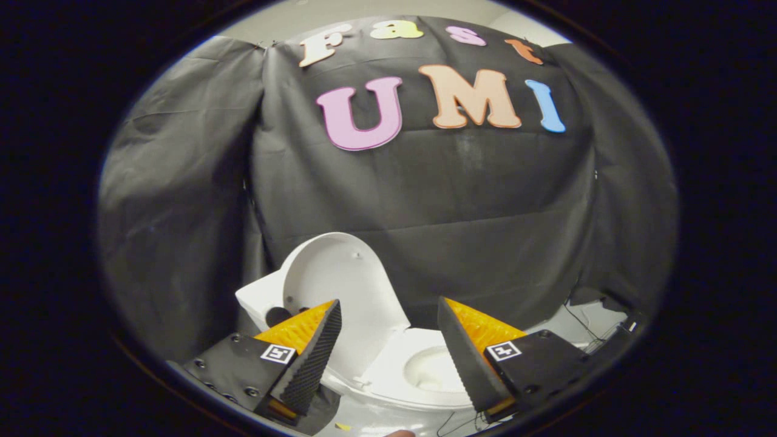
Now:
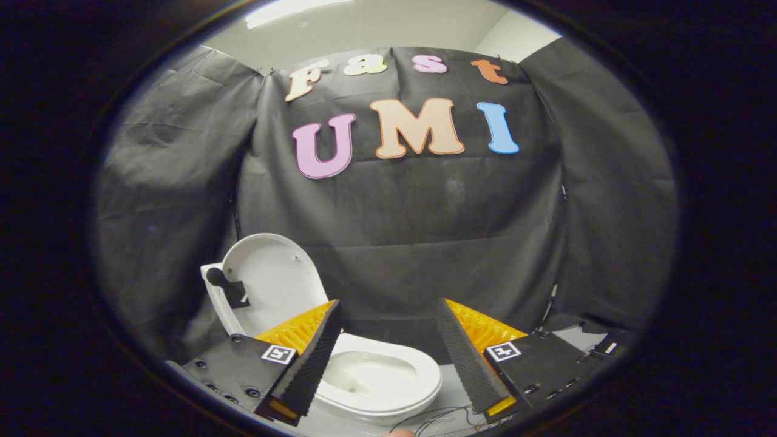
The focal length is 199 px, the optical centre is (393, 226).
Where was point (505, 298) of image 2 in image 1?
[549, 272]
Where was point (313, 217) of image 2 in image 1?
[358, 197]
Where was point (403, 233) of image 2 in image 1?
[464, 211]
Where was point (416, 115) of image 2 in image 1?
[472, 84]
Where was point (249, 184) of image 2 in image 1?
[265, 164]
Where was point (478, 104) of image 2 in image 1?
[526, 81]
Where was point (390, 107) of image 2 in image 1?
[442, 72]
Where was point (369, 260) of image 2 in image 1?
[427, 241]
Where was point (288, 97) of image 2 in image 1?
[302, 63]
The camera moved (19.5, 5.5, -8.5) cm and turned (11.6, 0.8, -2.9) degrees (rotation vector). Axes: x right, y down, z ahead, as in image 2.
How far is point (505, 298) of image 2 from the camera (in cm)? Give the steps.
In image 1: (549, 272)
Lens distortion: too large to triangulate
Estimated depth ~ 71.1 cm
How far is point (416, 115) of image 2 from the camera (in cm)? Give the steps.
In image 1: (472, 84)
Lens distortion: too large to triangulate
Estimated depth ~ 67.2 cm
